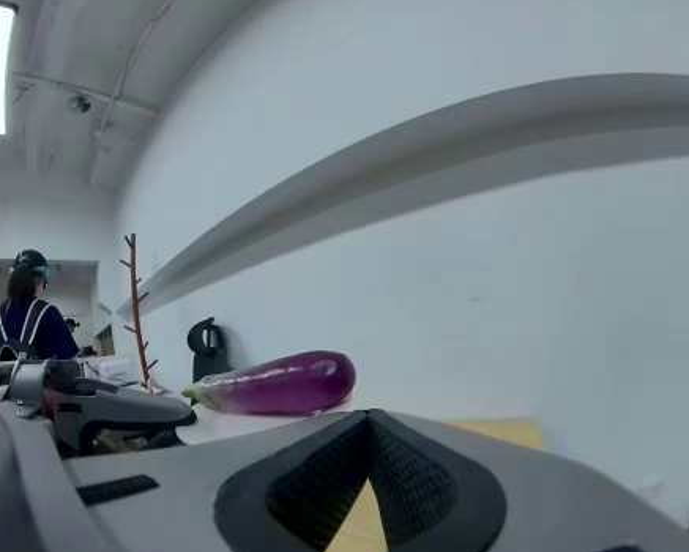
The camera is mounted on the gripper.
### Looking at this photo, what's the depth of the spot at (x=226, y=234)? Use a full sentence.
The estimated depth of the spot at (x=226, y=234) from the camera is 958 millimeters.

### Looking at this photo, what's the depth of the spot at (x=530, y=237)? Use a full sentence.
The estimated depth of the spot at (x=530, y=237) from the camera is 472 millimeters.

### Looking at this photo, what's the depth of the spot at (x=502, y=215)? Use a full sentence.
The estimated depth of the spot at (x=502, y=215) from the camera is 509 millimeters.

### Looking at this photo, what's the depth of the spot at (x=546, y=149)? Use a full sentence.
The estimated depth of the spot at (x=546, y=149) from the camera is 445 millimeters.

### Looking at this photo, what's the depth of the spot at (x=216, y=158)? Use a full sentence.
The estimated depth of the spot at (x=216, y=158) from the camera is 887 millimeters.

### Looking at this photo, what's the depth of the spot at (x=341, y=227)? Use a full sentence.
The estimated depth of the spot at (x=341, y=227) from the camera is 748 millimeters.

